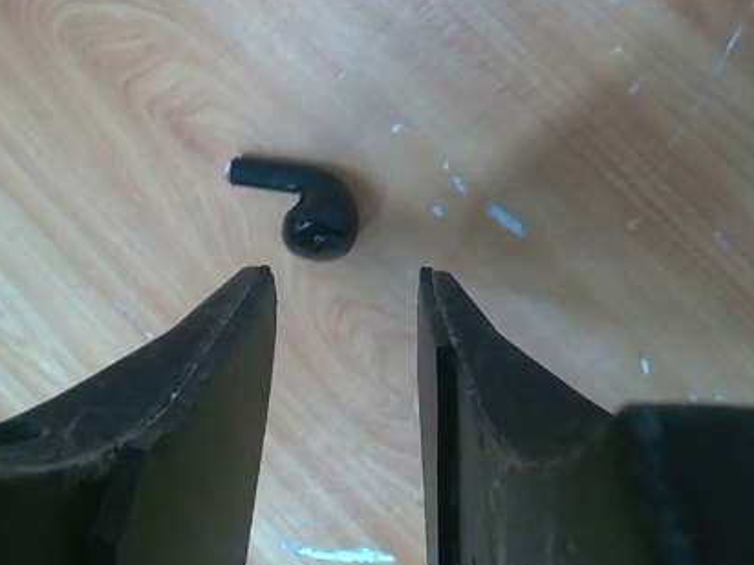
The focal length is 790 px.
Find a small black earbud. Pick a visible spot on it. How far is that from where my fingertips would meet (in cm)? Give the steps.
Where the fingertips would meet: at (335, 288), depth: about 14.9 cm
Small black earbud: at (324, 216), depth: about 15.6 cm
Ahead = object depth - fingertip depth = 15.6 - 14.9 = 0.7 cm
Right of the fingertips: about -0.2 cm
Down from the fingertips: about -1.3 cm
Straight-line distance = sqrt(ahead^2 + right^2 + down^2) = sqrt(0.7^2 + (-0.2)^2 + (-1.3)^2) = 1.5 cm
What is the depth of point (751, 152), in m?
0.13
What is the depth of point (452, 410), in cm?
8.0
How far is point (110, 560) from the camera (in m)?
0.06
